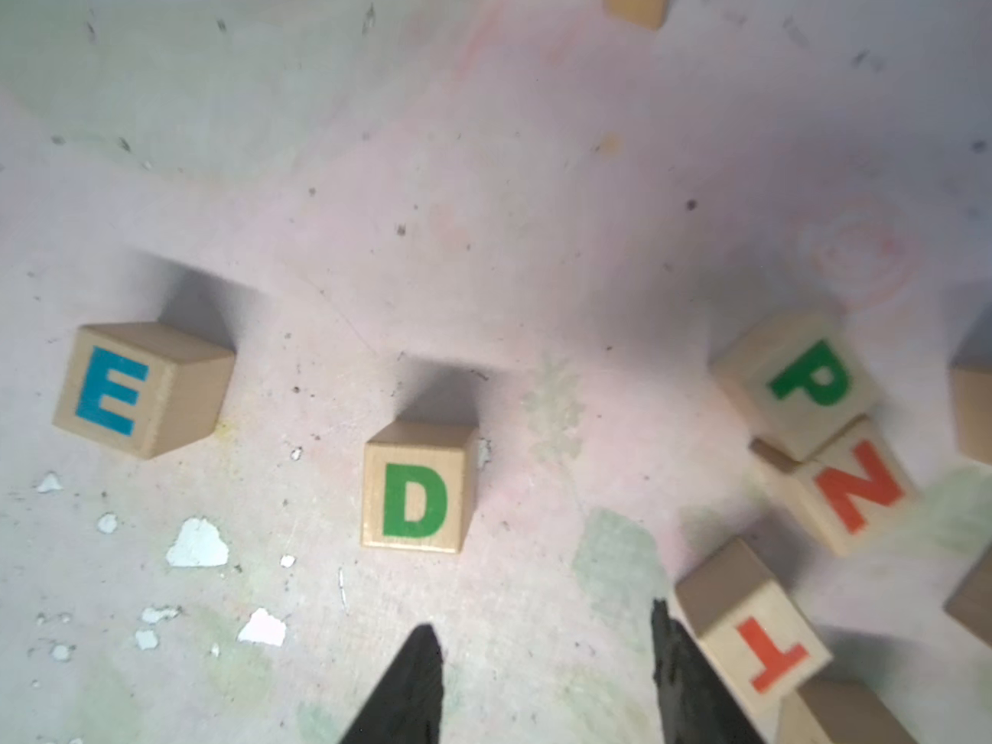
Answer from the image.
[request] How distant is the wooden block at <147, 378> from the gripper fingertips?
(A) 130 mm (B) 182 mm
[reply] A
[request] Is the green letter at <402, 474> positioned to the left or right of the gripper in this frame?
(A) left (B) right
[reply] A
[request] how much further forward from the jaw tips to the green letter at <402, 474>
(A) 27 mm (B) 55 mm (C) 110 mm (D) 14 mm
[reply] B
